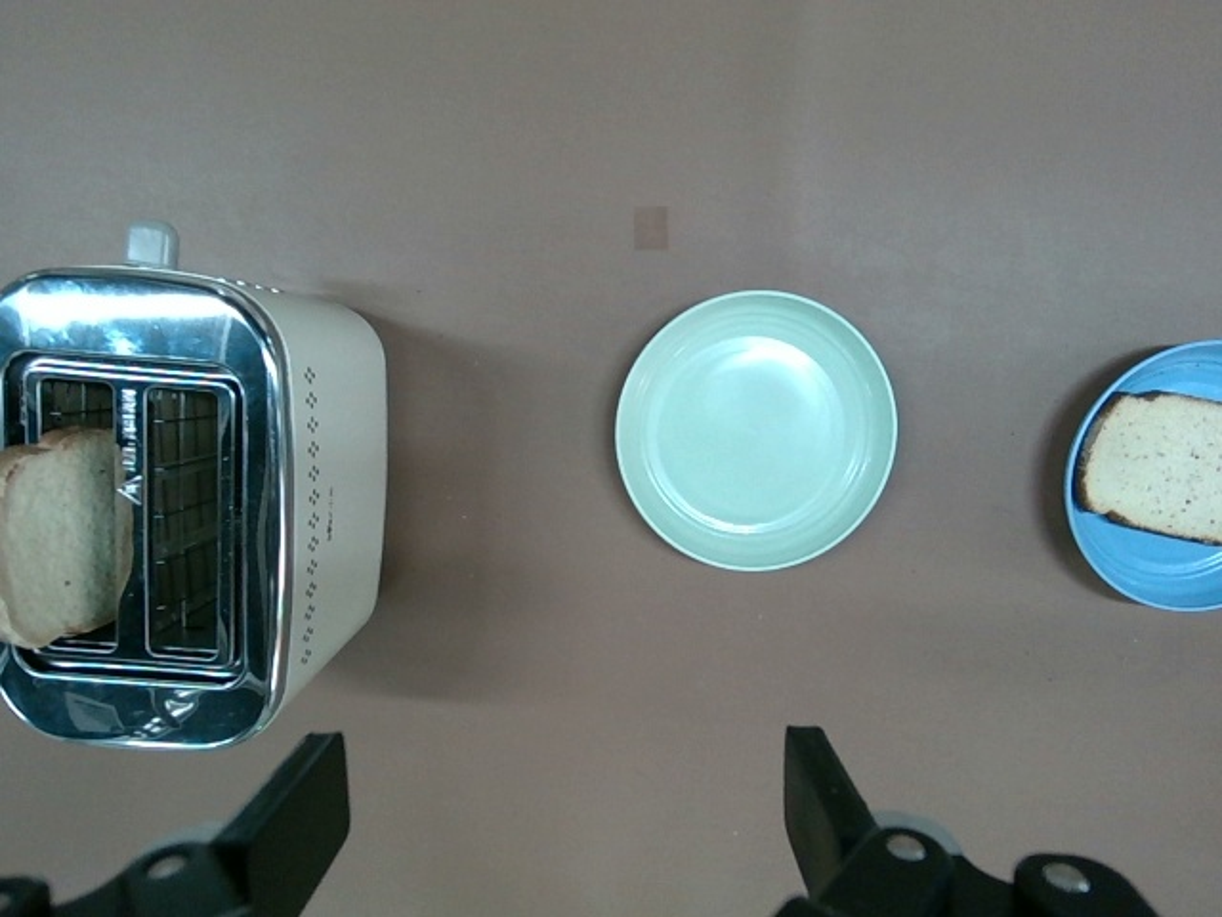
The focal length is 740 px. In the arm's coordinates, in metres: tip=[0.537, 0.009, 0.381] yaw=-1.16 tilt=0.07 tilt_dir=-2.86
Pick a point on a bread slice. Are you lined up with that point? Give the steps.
Bread slice: pixel (65, 514)
Spot straight below the gripper: (607, 469)
Offset right in the picture ≈ -0.260 m
Offset up in the picture ≈ 0.015 m (measured parallel to the ground, though from here the point appears below the landing spot)
Picture right, in the arm's axes = (cos(yaw), sin(yaw)) = (cos(-1.16), sin(-1.16)) = (0.399, -0.917)
Picture up, in the arm's axes = (-sin(yaw), cos(yaw)) = (0.917, 0.399)
Move = offset right * picture right + offset up * picture up = -0.260 * (0.399, -0.917) + 0.015 * (0.917, 0.399) = (-0.090, 0.244) m
Goal = tip + move = (0.537, 0.009) + (-0.090, 0.244) = (0.447, 0.253) m
Length of the move = sqrt((-0.090)^2 + 0.244^2) = 0.260 m
Lined up (within 0.02 m)? 0.260 >= 0.02, so no
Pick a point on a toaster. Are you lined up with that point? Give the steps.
Toaster: pixel (239, 392)
Spot straight below the gripper: (607, 469)
Offset right in the picture ≈ -0.175 m
Offset up in the picture ≈ 0.071 m
Picture right, in the arm's axes = (cos(yaw), sin(yaw)) = (cos(-1.16), sin(-1.16)) = (0.399, -0.917)
Picture up, in the arm's axes = (-sin(yaw), cos(yaw)) = (0.917, 0.399)
Move = offset right * picture right + offset up * picture up = -0.175 * (0.399, -0.917) + 0.071 * (0.917, 0.399) = (-0.005, 0.189) m
Goal = tip + move = (0.537, 0.009) + (-0.005, 0.189) = (0.532, 0.198) m
Length of the move = sqrt((-0.005)^2 + 0.189^2) = 0.189 m
Lined up (within 0.02 m)? 0.189 >= 0.02, so no
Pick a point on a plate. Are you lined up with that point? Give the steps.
Plate: pixel (757, 405)
Spot straight below the gripper: (607, 469)
Offset right in the picture ≈ 0.109 m
Offset up in the picture ≈ 0.045 m
Picture right, in the arm's axes = (cos(yaw), sin(yaw)) = (cos(-1.16), sin(-1.16)) = (0.399, -0.917)
Picture up, in the arm's axes = (-sin(yaw), cos(yaw)) = (0.917, 0.399)
Move = offset right * picture right + offset up * picture up = 0.109 * (0.399, -0.917) + 0.045 * (0.917, 0.399) = (0.085, -0.082) m
Goal = tip + move = (0.537, 0.009) + (0.085, -0.082) = (0.622, -0.073) m
Length of the move = sqrt(0.085^2 + (-0.082)^2) = 0.118 m
Lined up (within 0.02 m)? 0.118 >= 0.02, so no
